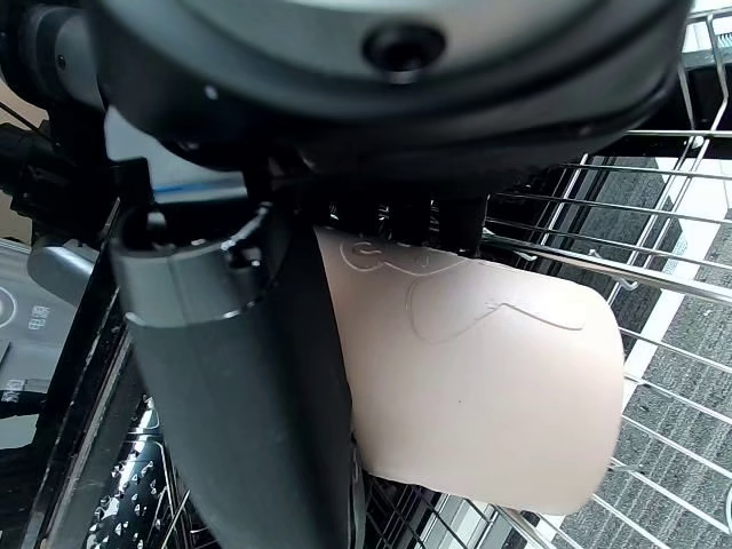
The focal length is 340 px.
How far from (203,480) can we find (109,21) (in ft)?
0.251

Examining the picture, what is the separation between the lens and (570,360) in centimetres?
8.7

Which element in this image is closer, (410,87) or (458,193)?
(410,87)

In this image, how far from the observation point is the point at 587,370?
8.7 cm

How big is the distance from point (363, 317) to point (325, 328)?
1.8 centimetres

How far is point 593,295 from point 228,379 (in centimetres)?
9.5

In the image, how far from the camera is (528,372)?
0.086 m

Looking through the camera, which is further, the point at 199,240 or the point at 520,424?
the point at 520,424

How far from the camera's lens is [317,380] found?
6.9cm

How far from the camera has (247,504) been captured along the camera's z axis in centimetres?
7.1

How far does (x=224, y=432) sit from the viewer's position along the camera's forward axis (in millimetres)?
62

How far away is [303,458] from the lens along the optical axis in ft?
0.228

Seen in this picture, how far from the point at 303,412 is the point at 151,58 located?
61mm

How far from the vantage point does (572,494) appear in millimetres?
91

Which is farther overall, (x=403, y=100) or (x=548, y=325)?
(x=548, y=325)

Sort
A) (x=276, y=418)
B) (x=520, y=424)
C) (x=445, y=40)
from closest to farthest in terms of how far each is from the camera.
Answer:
1. (x=445, y=40)
2. (x=276, y=418)
3. (x=520, y=424)

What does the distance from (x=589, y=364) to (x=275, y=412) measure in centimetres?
7.8

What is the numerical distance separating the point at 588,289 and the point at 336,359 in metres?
0.074

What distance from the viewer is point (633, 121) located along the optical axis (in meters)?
0.053

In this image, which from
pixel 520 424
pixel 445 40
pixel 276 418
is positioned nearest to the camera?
pixel 445 40

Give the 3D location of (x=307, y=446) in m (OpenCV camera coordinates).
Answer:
(-0.012, 0.033, 0.070)

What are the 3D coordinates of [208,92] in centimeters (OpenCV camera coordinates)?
(-2.1, -2.6, 4.6)

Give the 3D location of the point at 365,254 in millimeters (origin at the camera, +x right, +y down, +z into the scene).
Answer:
(0, -9, 96)
